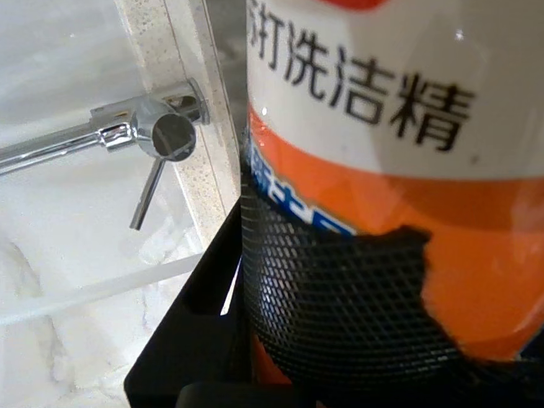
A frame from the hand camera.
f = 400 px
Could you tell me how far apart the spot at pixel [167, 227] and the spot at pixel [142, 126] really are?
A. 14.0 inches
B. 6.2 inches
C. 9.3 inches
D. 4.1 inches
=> C
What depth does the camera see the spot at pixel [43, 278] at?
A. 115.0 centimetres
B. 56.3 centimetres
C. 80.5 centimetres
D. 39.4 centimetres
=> B
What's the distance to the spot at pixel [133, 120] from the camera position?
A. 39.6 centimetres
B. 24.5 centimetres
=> A
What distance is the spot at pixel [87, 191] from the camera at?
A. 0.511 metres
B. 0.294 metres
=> A
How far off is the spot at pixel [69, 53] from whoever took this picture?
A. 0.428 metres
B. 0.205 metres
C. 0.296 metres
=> A
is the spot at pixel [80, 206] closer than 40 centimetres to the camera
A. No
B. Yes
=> A
